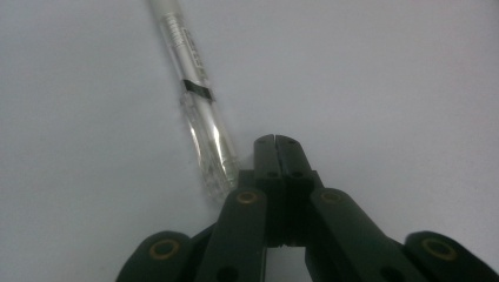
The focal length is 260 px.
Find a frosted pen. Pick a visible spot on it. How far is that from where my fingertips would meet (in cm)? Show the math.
Where the fingertips would meet: at (272, 155), depth ≈ 11.2 cm
Frosted pen: at (217, 159), depth ≈ 10.8 cm
Forward = object depth − fingertip depth = 10.8 − 11.2 = -0.4 cm
Right of the fingertips ≈ -2.4 cm
Down from the fingertips ≈ 0.1 cm
Straight-line distance = √(forward² + right² + down²) = √((-0.4)² + (-2.4)² + 0.1²) = 2.4 cm
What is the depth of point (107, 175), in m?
0.10
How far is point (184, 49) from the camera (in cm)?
11.6
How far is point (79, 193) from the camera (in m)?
0.10
